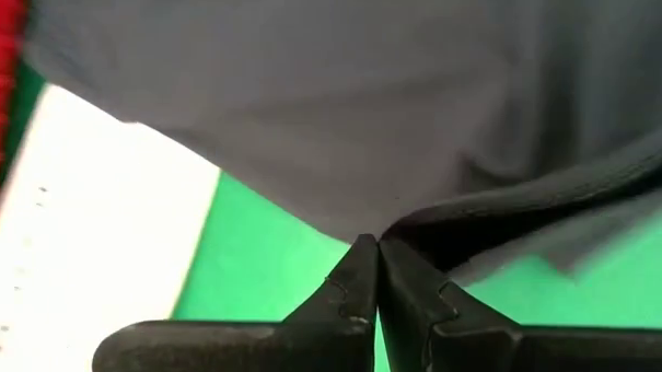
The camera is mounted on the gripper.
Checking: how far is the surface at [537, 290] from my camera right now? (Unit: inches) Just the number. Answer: 7.2
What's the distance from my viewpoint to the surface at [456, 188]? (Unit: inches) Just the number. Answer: 7.5
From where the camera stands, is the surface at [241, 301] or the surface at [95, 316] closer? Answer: surface at [241, 301]
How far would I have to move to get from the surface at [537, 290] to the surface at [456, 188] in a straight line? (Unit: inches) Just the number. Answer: 2.6
